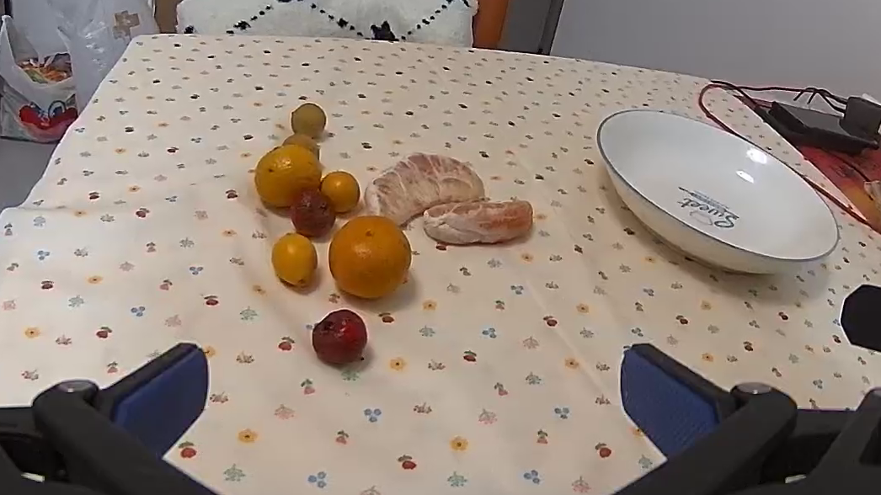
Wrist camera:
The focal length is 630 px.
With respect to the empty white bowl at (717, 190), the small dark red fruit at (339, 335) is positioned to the left in the frame.
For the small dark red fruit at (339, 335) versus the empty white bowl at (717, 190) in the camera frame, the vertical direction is down.
